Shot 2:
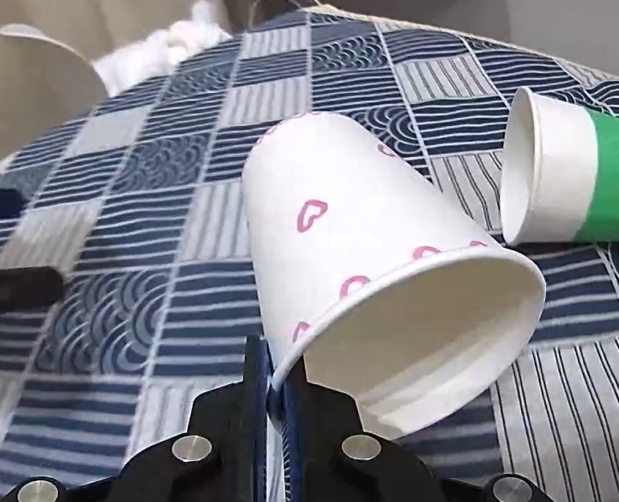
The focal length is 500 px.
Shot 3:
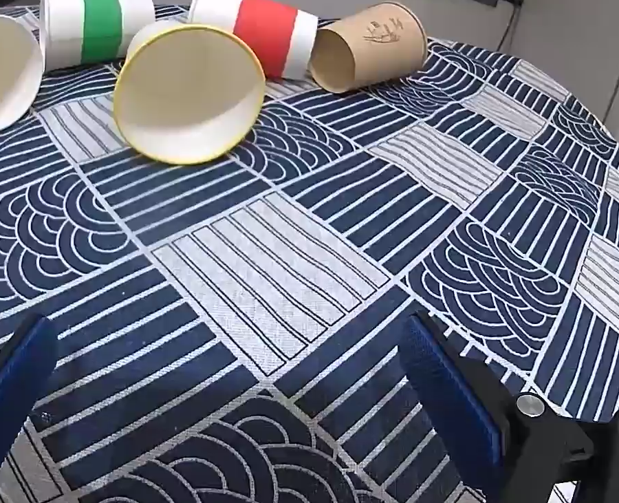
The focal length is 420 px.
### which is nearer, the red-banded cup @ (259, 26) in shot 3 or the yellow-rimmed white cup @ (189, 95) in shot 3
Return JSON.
{"estimate": "yellow-rimmed white cup"}

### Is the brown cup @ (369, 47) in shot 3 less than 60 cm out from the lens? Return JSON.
{"estimate": true}

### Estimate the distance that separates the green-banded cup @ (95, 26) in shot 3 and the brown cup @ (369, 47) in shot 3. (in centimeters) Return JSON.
{"estimate_cm": 20.1}

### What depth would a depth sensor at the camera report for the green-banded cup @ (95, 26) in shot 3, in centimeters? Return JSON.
{"estimate_cm": 24.7}

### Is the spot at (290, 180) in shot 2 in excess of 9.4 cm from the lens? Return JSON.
{"estimate": true}

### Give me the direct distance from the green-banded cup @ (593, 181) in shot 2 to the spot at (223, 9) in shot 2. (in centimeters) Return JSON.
{"estimate_cm": 115.2}

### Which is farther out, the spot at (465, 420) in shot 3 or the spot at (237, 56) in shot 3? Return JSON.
{"estimate": "spot at (237, 56) in shot 3"}

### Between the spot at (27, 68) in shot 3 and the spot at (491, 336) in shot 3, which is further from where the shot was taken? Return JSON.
{"estimate": "spot at (27, 68) in shot 3"}

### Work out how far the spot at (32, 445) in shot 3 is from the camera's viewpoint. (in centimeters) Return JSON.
{"estimate_cm": 9.9}

